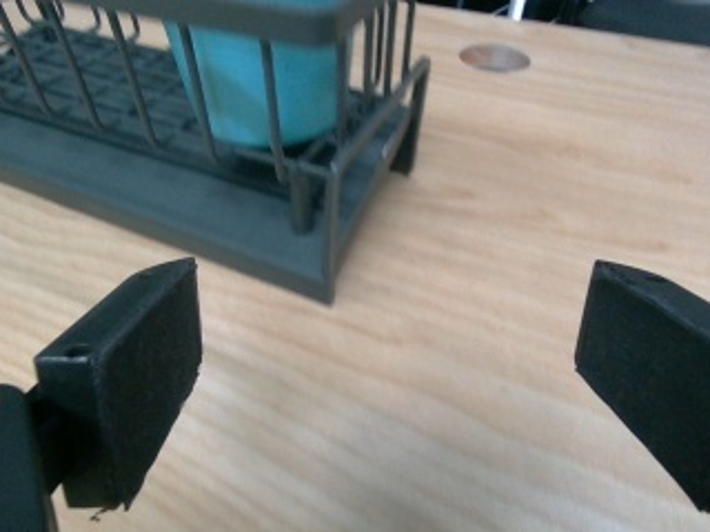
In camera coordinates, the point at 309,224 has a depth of 18 centimetres.
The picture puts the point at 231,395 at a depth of 16 centimetres.
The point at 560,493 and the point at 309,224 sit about 12 centimetres from each other.
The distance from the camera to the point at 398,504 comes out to 13 centimetres.
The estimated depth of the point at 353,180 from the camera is 19 centimetres.
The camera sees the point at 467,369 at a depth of 16 centimetres.
